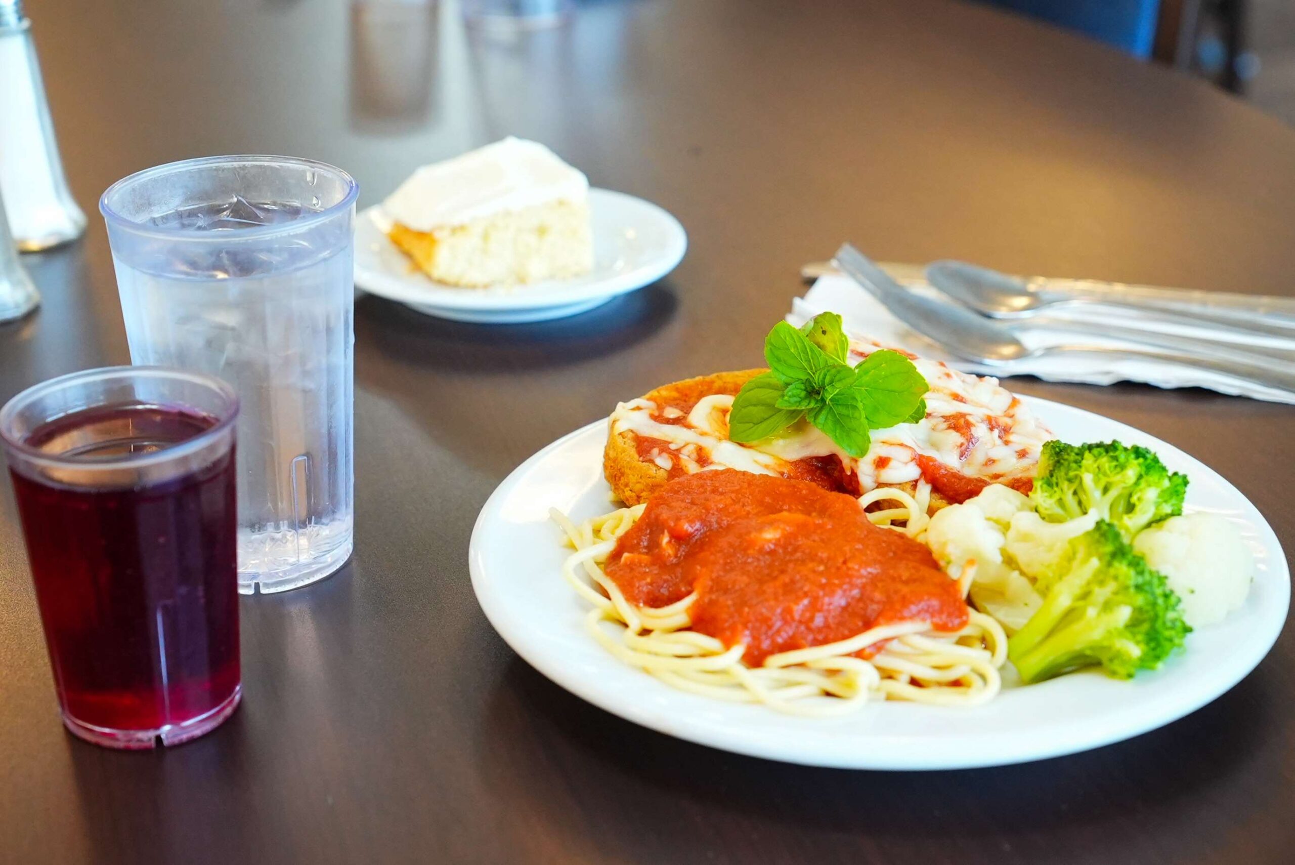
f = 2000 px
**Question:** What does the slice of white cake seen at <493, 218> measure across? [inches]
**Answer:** The slice of white cake seen at <493, 218>: about 2.4 inches.

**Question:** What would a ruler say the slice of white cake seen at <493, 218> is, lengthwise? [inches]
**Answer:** It's 3.5 inches long.

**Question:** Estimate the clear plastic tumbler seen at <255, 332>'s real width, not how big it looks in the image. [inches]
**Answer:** 2.7 inches, roughly.

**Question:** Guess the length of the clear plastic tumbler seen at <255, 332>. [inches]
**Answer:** Best guess, 5.3 inches.

